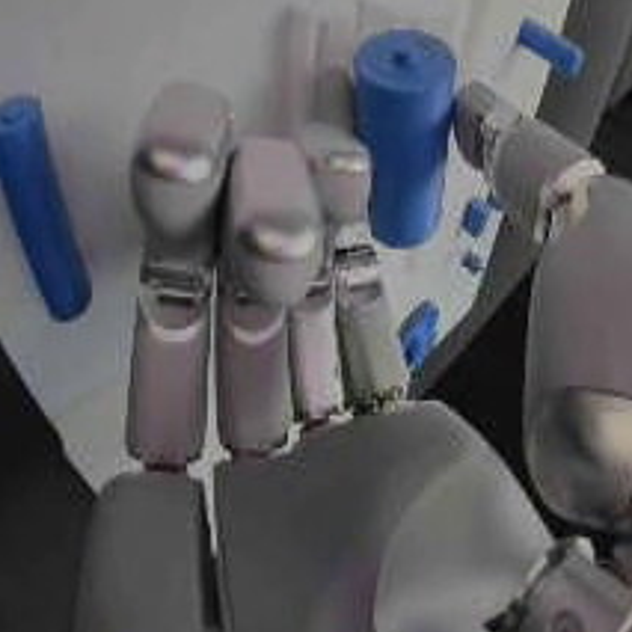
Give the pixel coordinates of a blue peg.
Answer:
(31, 206)

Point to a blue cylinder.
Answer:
(402, 135)

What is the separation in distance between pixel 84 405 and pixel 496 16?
255 millimetres

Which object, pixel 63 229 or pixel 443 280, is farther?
pixel 443 280

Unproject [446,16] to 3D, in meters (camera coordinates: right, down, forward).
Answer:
(0.058, -0.111, 0.155)

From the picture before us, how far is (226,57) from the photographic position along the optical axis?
11.3 cm

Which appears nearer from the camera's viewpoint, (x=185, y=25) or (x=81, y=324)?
(x=185, y=25)

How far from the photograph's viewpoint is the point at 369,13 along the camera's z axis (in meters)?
0.132

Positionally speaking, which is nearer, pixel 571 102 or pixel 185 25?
pixel 185 25

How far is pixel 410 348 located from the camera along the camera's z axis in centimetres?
32.9

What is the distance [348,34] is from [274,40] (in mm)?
32

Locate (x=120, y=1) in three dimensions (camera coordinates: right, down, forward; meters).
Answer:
(-0.055, -0.060, 0.086)

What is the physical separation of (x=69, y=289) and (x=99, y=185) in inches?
1.02

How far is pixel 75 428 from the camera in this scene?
0.160 m

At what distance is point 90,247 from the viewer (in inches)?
4.83

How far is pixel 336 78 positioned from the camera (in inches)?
5.52

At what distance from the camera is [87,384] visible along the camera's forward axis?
0.152 m

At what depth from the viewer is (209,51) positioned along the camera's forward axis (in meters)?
0.109
